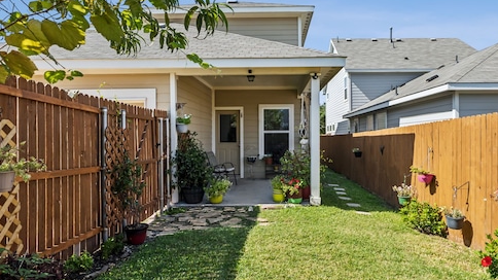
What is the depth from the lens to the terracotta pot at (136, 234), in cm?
459.8
